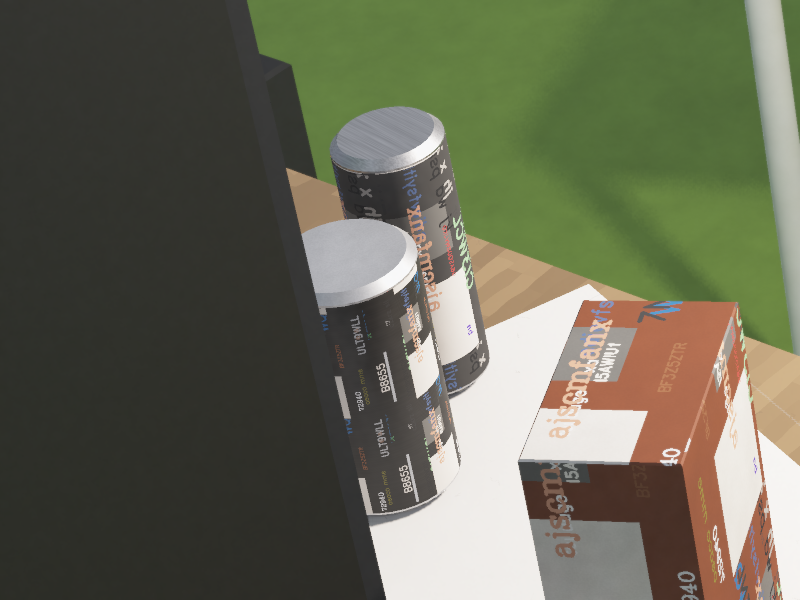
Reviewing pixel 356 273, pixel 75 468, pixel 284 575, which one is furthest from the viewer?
pixel 356 273

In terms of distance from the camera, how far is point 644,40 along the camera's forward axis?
3.414 metres

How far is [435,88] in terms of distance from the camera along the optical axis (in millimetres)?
3409

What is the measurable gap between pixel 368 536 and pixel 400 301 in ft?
0.637

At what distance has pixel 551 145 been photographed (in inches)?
128.93

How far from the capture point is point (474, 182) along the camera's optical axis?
10.641 ft

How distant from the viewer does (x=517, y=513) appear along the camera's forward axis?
4.852 ft

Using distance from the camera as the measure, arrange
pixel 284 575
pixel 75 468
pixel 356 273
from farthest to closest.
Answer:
pixel 356 273, pixel 284 575, pixel 75 468

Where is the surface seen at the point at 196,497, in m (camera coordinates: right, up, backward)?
(-0.073, -0.071, -1.199)

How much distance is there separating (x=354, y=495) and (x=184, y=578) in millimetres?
81

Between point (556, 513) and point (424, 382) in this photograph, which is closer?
point (556, 513)

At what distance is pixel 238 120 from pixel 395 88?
2276 millimetres

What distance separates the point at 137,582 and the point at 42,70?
20.5 centimetres

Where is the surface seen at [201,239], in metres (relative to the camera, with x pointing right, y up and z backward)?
(-0.069, 0.021, -1.161)

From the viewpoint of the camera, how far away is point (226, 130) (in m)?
1.152

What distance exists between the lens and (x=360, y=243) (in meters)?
1.457

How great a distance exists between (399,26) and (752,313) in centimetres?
70.9

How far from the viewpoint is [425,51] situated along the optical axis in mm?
3477

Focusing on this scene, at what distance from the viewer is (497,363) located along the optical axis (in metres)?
1.579

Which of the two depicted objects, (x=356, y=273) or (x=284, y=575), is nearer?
(x=284, y=575)

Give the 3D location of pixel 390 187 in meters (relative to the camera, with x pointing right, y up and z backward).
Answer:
(-0.004, 0.050, -1.494)
